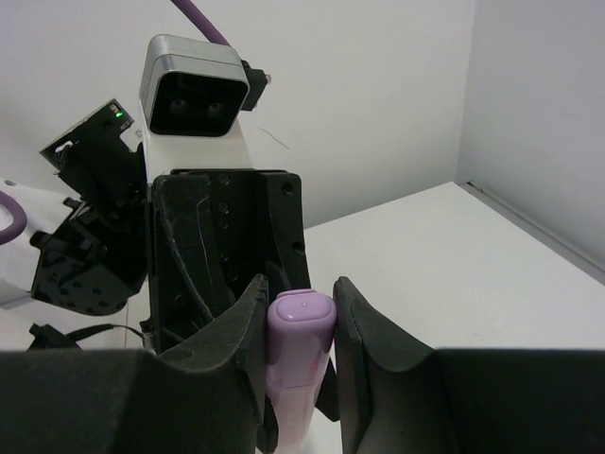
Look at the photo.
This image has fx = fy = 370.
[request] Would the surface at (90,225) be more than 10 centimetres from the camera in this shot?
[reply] Yes
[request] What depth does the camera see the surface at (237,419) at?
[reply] 6.7 centimetres
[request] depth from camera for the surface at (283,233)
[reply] 18.3 centimetres
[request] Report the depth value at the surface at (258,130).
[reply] 71.0 centimetres
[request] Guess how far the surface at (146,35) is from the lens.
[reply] 56.8 centimetres
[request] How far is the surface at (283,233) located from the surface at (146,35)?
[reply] 54.2 centimetres
